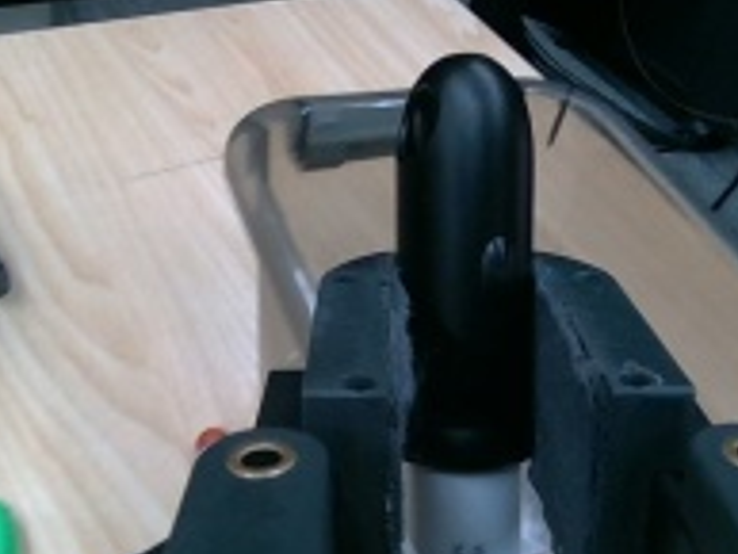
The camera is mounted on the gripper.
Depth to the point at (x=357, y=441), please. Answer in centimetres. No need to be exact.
7 cm

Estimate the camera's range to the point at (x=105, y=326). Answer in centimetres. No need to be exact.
38 cm

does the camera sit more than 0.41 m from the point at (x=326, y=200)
No

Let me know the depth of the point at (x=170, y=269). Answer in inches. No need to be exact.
16 in

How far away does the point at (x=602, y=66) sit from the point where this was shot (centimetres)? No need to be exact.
171 cm

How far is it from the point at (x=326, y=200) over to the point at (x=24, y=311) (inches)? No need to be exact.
6 in

